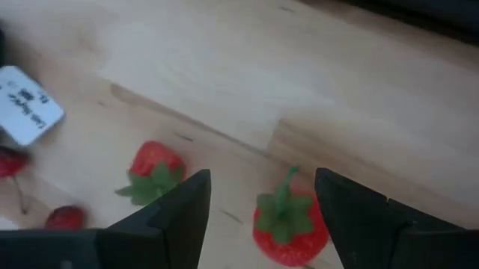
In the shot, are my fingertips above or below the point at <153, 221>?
Above.

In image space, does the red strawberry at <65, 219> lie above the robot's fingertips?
No.

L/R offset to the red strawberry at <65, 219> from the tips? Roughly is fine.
Left 13 cm.

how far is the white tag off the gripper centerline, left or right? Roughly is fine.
Left 16 cm.

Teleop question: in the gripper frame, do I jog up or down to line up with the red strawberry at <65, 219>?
Down.

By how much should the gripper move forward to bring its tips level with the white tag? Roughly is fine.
7 cm.

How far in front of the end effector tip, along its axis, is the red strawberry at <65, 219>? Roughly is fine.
3 cm.

